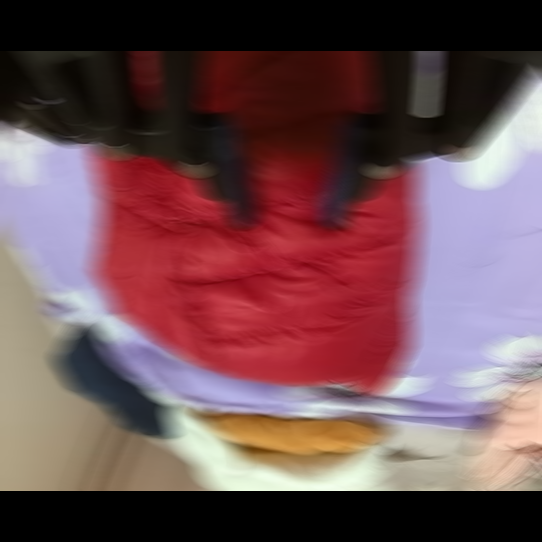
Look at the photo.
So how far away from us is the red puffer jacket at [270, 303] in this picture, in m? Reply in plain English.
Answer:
I'd say 0.133 m.
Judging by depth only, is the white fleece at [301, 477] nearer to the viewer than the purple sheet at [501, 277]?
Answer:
No.
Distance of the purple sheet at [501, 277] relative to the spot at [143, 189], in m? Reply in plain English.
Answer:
~0.321 m
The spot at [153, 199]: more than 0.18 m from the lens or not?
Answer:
No.
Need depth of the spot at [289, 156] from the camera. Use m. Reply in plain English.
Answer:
That's 0.105 m.
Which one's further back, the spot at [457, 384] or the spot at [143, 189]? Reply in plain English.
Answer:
The spot at [457, 384], by depth.
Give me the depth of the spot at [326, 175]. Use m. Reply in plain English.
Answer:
Roughly 0.110 m.
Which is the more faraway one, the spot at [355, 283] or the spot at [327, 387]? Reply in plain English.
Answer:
I'd go with the spot at [327, 387].
